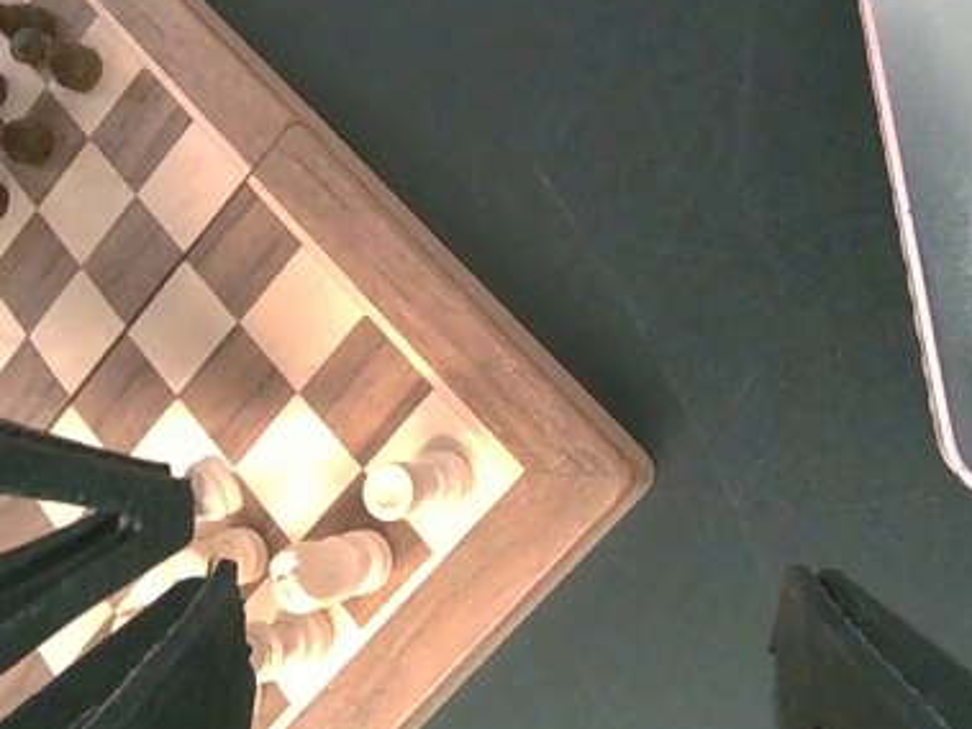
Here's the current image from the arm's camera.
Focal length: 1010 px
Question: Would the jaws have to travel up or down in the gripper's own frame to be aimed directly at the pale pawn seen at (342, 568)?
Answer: down

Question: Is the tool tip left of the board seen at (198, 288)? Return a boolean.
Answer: false

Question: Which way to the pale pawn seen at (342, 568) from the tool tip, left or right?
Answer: left

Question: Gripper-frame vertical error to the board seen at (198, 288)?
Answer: down: 2.5 in

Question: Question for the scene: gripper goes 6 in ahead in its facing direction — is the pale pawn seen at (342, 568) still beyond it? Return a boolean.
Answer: false

